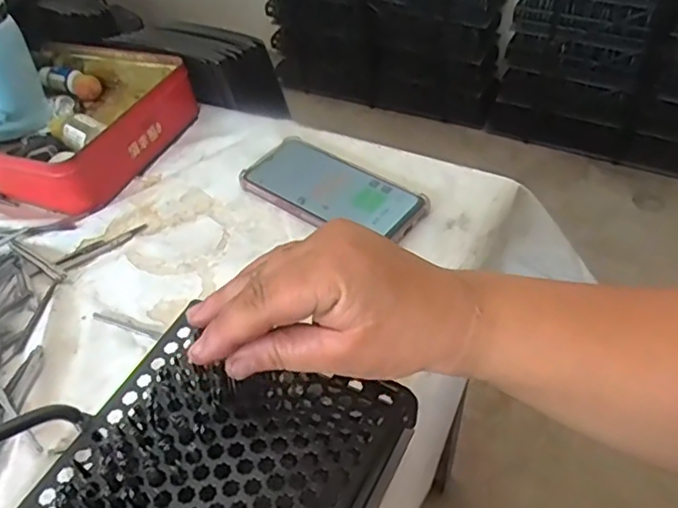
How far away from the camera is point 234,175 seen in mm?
573

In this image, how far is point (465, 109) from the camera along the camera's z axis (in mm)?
1516

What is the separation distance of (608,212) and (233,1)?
1.244m

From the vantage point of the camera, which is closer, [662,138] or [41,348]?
[41,348]

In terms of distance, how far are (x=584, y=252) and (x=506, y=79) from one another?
17.34 inches

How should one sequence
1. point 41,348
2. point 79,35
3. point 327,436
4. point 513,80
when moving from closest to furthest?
1. point 327,436
2. point 41,348
3. point 79,35
4. point 513,80

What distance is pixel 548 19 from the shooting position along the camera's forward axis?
1268 millimetres

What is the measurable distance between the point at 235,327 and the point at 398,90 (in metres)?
1.379

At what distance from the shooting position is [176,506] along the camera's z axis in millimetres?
281

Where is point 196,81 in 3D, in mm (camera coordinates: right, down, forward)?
(-152, -185, 642)

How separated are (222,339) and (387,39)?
131.8cm

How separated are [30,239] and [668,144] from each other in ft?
4.365

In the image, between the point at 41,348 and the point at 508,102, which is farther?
the point at 508,102

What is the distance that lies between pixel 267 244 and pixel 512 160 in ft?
3.614

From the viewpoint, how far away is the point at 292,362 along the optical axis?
11.32 inches

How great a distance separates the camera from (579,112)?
4.547 feet

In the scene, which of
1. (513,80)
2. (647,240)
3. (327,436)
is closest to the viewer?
(327,436)

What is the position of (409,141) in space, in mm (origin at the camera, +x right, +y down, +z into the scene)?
(182, -293, 1564)

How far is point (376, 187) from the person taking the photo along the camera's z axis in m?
0.535

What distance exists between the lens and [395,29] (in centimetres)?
142.2

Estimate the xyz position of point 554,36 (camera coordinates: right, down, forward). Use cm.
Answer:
(45.9, -46.5, 128.4)

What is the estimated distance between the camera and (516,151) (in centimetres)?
148.7
